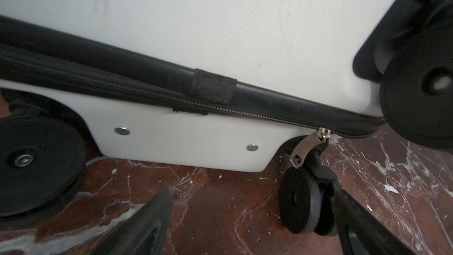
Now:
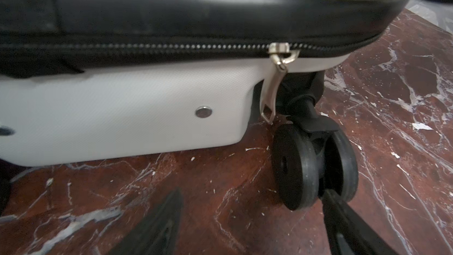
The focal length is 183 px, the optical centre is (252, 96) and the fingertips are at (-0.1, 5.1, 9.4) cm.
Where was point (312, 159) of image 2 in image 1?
[318, 198]
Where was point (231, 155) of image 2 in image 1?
[249, 180]
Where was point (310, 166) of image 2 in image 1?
[316, 202]
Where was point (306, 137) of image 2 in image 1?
[314, 180]
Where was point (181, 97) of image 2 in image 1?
[246, 137]
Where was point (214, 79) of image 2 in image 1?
[272, 131]
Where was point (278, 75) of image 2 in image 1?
[316, 141]
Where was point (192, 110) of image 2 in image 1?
[246, 145]
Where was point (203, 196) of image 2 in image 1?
[227, 209]
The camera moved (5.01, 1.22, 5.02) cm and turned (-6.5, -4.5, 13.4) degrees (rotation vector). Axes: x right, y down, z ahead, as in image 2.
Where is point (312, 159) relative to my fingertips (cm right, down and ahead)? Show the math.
Match in image 1: (318, 198)
Lens distortion: small
With the camera's turn undone = (318, 198) rotated by (6.5, 4.5, -13.4) degrees = (350, 157)
Disparity in x = 350 - 312 = 38 px
Pixels from centre = 350 - 252 = 98 px
Depth = (focal length * move right - pixels from centre * move ahead) / disparity = (183 * 5.01 - 98 * 5.02) / 38 = (916.83 - 491.96) / 38 = 424.87 / 38 = 11.2 cm
Right of the camera ~ 3.7 cm
Down from the camera ~ 3.6 cm
Offset = (right, down, depth) - fingertips = (3.7, 3.6, 11.2) - (-0.1, 5.1, 9.4) = (3.8, -1.5, 1.8) cm
Is that point where the fingertips would close? no
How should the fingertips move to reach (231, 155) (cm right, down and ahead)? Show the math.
Match in image 1: (249, 180)
Lens distortion: small
With the camera's turn undone = (249, 180) rotated by (6.5, 4.5, -13.4) degrees = (280, 153)
Disparity in x = 280 - 231 = 49 px
Pixels from centre = 280 - 252 = 28 px
Depth = (focal length * move right - pixels from centre * move ahead) / disparity = (183 * 5.01 - 28 * 5.02) / 49 = (916.83 - 140.56) / 49 = 776.27 / 49 = 15.8 cm
Right of the camera ~ -1.8 cm
Down from the camera ~ 4.8 cm
Offset = (right, down, depth) - fingertips = (-1.8, 4.8, 15.8) - (-0.1, 5.1, 9.4) = (-1.7, -0.3, 6.4) cm
Is that point where the fingertips would close? no
